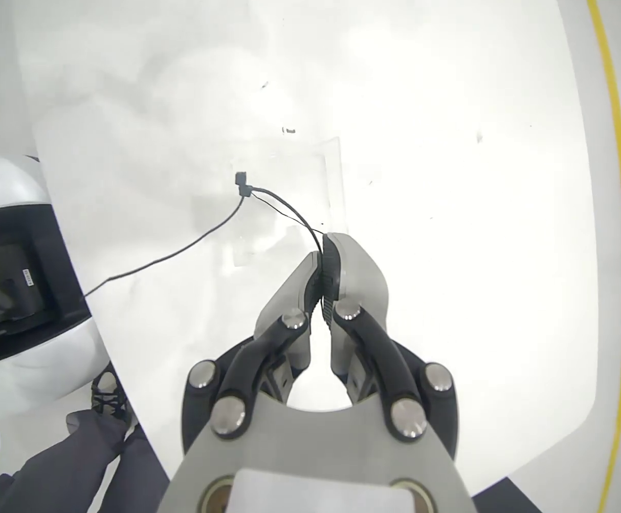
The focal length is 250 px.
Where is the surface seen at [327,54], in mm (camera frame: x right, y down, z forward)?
(17, -192, 215)

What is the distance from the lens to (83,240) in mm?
199

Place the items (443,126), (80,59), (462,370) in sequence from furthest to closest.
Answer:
(462,370), (443,126), (80,59)

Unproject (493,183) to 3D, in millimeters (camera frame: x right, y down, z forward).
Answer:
(211, -84, 264)

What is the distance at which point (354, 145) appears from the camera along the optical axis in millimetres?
231

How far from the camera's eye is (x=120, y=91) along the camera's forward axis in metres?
0.187

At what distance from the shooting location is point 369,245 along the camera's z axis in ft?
0.812

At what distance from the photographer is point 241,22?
198 mm

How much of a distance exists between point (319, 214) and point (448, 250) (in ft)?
0.496

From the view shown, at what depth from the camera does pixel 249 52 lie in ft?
0.665

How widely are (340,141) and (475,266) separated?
0.207 meters

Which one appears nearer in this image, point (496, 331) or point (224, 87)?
point (224, 87)

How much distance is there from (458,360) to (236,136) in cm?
34.4

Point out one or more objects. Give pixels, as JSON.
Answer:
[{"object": "thin black zip tie", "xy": [295, 211]}]

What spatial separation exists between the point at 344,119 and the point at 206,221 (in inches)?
6.34

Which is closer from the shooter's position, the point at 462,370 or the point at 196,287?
the point at 196,287

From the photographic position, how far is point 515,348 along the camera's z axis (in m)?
0.301

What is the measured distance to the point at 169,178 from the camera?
0.205 metres
